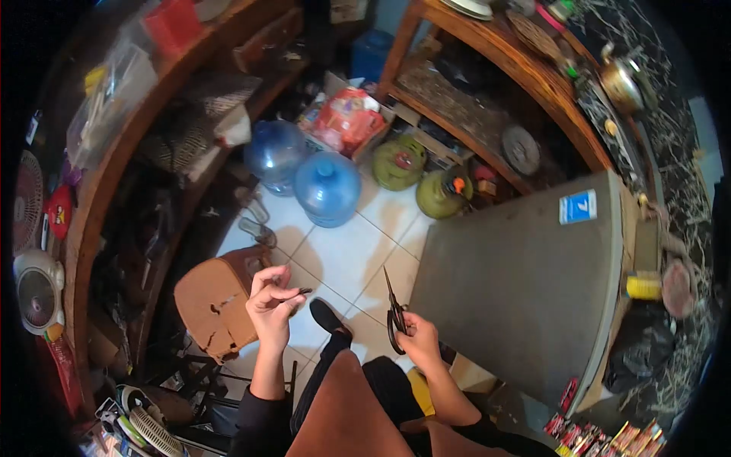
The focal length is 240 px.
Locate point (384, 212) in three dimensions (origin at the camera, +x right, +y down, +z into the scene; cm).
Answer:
(7.1, -13.1, 129.4)

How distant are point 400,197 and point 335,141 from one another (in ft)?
1.737

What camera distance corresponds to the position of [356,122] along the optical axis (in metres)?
0.922

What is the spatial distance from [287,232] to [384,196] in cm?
57.0

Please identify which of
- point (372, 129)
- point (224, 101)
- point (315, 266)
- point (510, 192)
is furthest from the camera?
point (510, 192)

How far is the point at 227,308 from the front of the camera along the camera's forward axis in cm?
59.5

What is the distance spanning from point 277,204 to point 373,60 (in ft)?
5.572

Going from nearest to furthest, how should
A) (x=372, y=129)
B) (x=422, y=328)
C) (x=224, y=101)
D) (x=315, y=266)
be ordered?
(x=422, y=328)
(x=224, y=101)
(x=372, y=129)
(x=315, y=266)

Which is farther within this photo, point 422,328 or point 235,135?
point 235,135

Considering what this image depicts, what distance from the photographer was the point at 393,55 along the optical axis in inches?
25.53

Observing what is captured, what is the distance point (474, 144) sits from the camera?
85.3cm

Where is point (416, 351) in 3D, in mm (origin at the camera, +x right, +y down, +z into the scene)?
(73, 190, 347)

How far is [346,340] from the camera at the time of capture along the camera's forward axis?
106.8cm

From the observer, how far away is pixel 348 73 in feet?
3.853

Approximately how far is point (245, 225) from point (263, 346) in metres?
1.008

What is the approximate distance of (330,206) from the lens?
94.8 centimetres

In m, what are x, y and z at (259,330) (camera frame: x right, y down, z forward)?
(-0.153, 0.129, 0.275)

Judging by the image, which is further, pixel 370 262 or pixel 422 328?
pixel 370 262

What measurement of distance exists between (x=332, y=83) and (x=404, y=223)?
85.6cm

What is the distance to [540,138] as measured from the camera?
87.8cm

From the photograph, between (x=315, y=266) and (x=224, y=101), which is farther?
(x=315, y=266)

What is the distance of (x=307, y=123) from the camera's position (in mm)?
1112

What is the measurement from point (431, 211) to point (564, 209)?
0.796 metres
